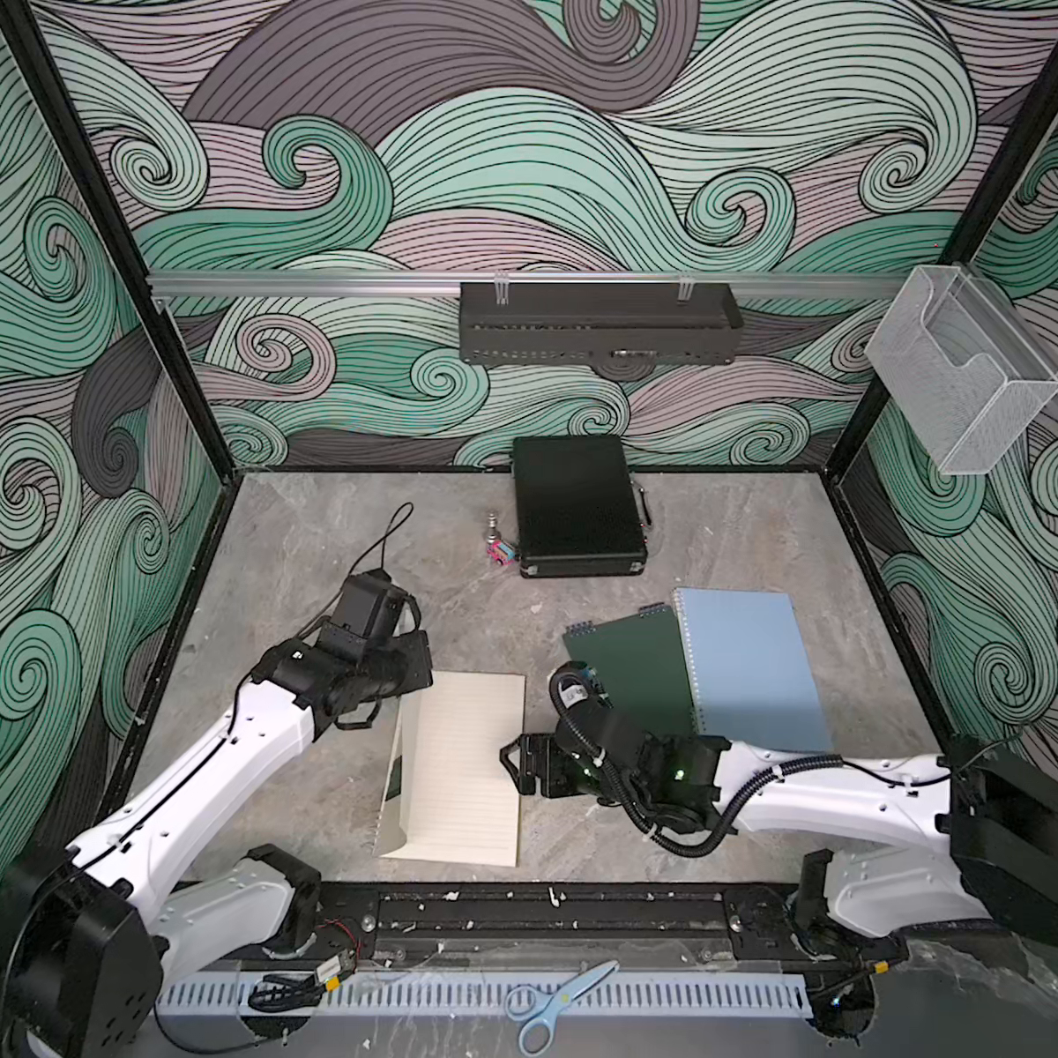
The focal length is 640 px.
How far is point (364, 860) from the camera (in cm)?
79.8
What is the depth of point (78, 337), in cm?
85.4
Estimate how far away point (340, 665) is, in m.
0.578
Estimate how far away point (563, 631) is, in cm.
101.0
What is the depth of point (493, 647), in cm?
99.7
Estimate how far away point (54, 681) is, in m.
0.806
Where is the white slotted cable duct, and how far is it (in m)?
(772, 991), 0.710 m
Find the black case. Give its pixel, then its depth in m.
(575, 498), 1.118 m
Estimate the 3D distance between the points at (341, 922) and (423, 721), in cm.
25.2
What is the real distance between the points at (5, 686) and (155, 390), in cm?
50.9
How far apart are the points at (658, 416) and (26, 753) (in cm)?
107.0
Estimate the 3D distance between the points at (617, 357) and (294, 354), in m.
0.550
